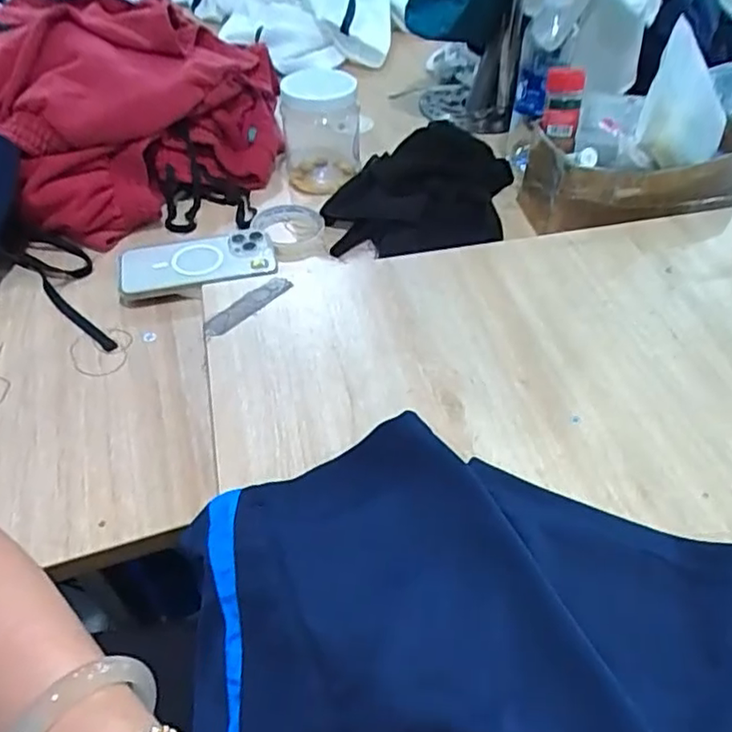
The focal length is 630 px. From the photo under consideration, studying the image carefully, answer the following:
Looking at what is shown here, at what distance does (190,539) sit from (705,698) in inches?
14.11

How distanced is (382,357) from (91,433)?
262mm

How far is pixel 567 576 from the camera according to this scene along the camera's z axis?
39.7 centimetres

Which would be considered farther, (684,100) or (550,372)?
(684,100)

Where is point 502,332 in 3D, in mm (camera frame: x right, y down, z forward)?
(125, -30, 576)

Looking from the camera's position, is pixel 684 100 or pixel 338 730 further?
pixel 684 100

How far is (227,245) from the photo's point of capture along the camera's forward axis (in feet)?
2.31

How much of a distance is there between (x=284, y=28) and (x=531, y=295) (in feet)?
2.40

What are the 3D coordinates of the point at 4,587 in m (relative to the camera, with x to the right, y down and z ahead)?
(-0.171, 0.106, 0.300)

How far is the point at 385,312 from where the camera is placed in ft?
1.94

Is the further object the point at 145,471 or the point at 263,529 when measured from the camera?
the point at 145,471

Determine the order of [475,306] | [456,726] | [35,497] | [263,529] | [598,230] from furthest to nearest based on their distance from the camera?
[598,230], [475,306], [35,497], [263,529], [456,726]

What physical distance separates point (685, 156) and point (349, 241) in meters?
0.37

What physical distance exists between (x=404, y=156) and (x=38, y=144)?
40.9cm

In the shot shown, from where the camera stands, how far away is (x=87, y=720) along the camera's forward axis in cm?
25.1

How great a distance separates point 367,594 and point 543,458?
174mm

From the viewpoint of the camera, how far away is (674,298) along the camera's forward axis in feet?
1.97

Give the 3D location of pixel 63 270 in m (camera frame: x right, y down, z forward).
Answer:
(-0.327, -0.102, 0.695)

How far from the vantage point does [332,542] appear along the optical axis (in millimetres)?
409

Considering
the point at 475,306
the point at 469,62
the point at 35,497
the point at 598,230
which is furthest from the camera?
the point at 469,62

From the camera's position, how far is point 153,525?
0.48m

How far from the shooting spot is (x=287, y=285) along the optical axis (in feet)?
2.03

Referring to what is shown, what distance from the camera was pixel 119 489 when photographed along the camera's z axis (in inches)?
20.20
